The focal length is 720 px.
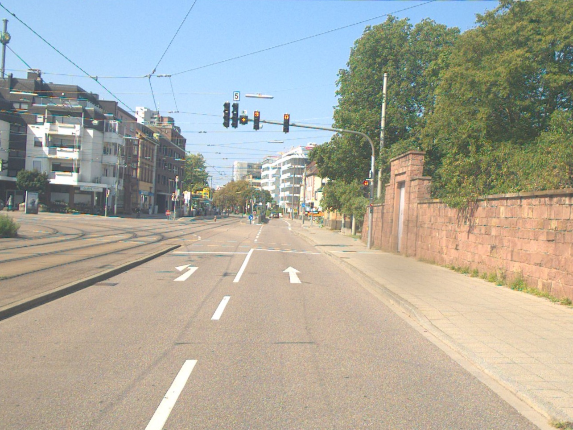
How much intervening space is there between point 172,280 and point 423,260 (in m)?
9.84

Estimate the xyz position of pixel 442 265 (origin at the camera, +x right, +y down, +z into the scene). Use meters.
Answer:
(4.67, 1.44, 21.41)

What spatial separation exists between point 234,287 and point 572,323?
7138mm

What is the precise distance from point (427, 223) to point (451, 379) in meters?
17.9

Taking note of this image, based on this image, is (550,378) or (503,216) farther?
(503,216)

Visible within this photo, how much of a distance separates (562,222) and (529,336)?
441 centimetres

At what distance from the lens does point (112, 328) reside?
9.78m

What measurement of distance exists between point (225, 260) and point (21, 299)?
38.1 ft

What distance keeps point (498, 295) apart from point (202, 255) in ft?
43.3

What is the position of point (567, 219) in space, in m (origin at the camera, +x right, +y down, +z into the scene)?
(5.00, 0.08, 12.61)

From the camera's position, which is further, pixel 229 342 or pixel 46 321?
pixel 46 321

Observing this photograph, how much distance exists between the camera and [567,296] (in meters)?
12.4

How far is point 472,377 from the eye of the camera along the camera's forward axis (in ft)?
23.4

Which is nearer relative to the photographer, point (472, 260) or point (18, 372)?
point (18, 372)

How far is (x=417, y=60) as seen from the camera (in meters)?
44.4

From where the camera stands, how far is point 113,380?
673cm

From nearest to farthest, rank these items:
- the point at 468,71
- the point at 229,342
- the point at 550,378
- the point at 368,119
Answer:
the point at 550,378 → the point at 229,342 → the point at 468,71 → the point at 368,119

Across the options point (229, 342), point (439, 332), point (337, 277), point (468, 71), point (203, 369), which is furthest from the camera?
point (468, 71)

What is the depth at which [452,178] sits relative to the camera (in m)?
19.4

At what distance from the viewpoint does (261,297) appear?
13.5 m

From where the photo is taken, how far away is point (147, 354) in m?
7.90

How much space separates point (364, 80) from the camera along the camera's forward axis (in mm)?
45568

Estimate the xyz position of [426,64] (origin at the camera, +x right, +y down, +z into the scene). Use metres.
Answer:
(9.06, -9.27, 46.26)
